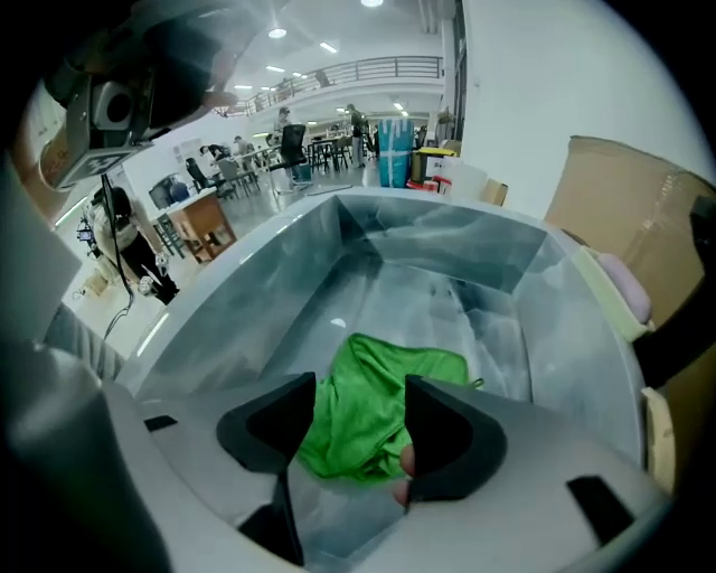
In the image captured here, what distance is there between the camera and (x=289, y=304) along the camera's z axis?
0.687ft

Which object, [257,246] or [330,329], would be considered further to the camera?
[330,329]

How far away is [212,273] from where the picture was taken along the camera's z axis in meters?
0.13

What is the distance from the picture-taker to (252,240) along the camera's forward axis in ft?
0.53

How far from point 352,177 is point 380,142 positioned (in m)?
1.17

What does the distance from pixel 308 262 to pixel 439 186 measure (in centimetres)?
74.2

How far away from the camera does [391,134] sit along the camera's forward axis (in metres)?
1.55

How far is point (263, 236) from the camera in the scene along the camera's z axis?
0.537 ft

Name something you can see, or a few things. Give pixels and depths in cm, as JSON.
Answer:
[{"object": "towel", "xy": [376, 392], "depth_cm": 15.2}]

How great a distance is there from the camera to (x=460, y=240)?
231 millimetres

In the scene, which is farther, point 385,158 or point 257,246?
point 385,158

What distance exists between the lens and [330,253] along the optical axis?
0.28 metres

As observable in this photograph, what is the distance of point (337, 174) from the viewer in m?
3.08

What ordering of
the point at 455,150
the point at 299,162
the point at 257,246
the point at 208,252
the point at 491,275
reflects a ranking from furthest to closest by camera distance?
the point at 299,162 > the point at 455,150 > the point at 208,252 > the point at 491,275 > the point at 257,246

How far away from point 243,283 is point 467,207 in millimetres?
283

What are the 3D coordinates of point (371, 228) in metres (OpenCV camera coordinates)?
(0.021, -0.104, 0.275)

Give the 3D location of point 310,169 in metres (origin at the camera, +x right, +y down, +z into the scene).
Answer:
(-0.858, -2.110, 2.511)

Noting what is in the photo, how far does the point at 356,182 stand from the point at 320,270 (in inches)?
110.26
